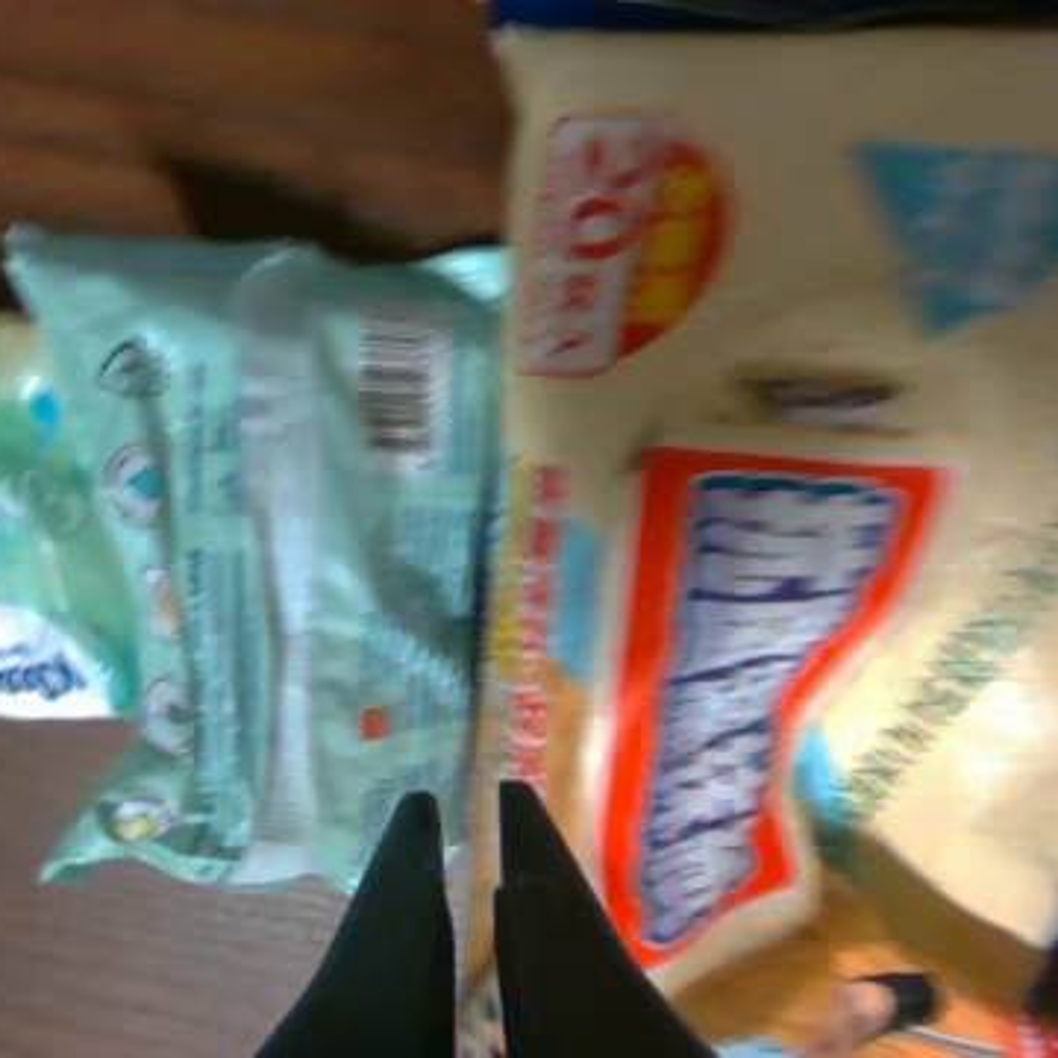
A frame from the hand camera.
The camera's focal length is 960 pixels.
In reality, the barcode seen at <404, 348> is 0.014 m wide.
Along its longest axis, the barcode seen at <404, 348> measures 0.023 m.
